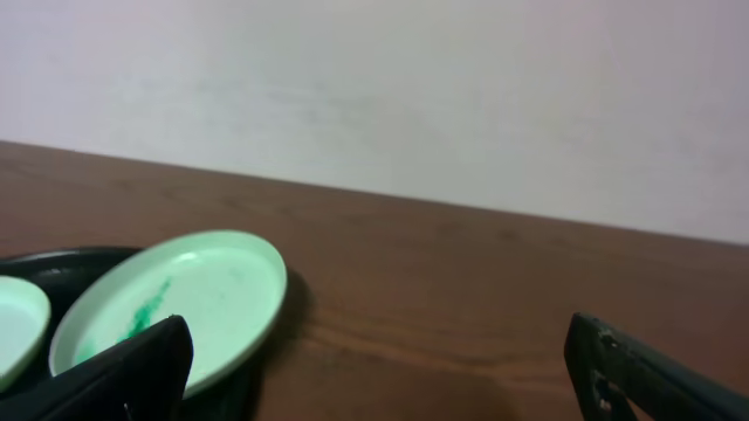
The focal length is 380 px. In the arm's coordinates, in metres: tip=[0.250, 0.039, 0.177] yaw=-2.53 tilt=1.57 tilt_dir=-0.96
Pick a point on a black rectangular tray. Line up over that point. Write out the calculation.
Black rectangular tray: pixel (63, 270)
Going straight down, the gripper lands: below the picture
Gap right in the picture ~ -0.316 m
Gap up in the picture ~ 0.257 m
Picture right, in the arm's axes = (cos(yaw), sin(yaw)) = (cos(-2.53), sin(-2.53)) = (-0.819, -0.574)
Picture up, in the arm's axes = (-sin(yaw), cos(yaw)) = (0.574, -0.819)
Move = gap right * picture right + gap up * picture up = -0.316 * (-0.819, -0.574) + 0.257 * (0.574, -0.819) = (0.406, -0.029) m
Target = tip + move = (0.250, 0.039) + (0.406, -0.029) = (0.656, 0.010) m
Distance to move = sqrt(0.406**2 + (-0.029)**2) = 0.407 m
Lined up before moving (within 0.02 m)? 0.407 >= 0.02, so no
